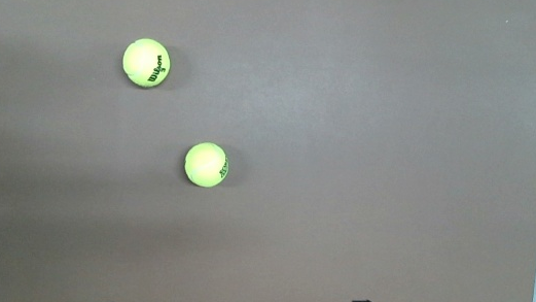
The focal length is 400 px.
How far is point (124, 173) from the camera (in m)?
0.638
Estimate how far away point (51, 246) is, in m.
0.634
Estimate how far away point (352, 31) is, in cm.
66.2
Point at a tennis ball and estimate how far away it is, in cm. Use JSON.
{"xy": [147, 63], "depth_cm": 56.8}
